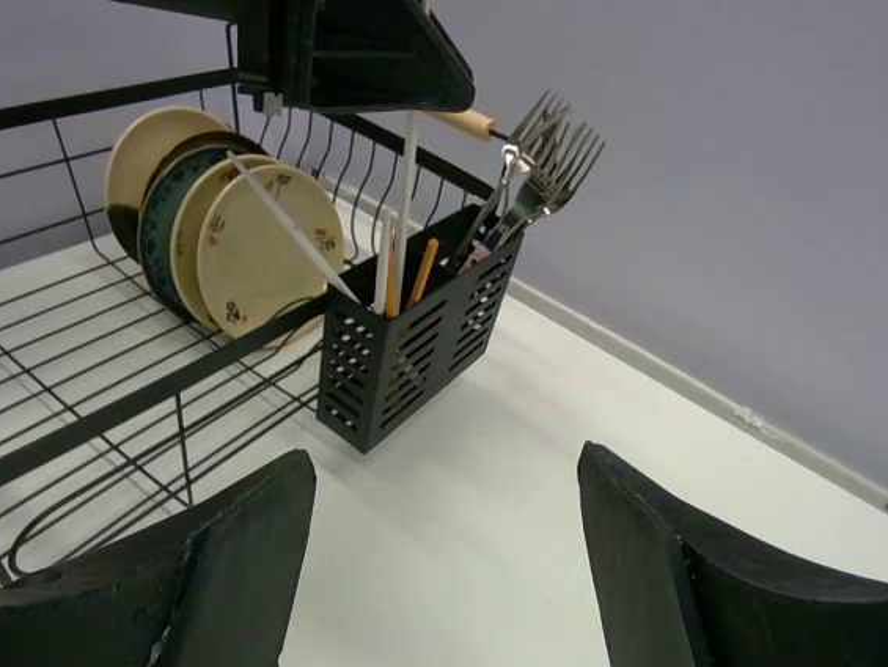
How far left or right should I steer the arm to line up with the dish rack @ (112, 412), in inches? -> Left by 6.2 in.
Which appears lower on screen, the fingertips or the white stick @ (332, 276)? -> The fingertips.
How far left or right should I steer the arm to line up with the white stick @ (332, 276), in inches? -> Left by 2.8 in.
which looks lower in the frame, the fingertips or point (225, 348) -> The fingertips.
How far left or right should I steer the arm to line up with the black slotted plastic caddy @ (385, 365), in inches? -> Left by 1.7 in.
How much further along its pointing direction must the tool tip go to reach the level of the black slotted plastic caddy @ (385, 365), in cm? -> About 16.5 cm.
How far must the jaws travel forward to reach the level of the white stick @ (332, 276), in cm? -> About 19.2 cm.
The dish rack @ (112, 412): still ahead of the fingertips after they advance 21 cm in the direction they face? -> Nope.
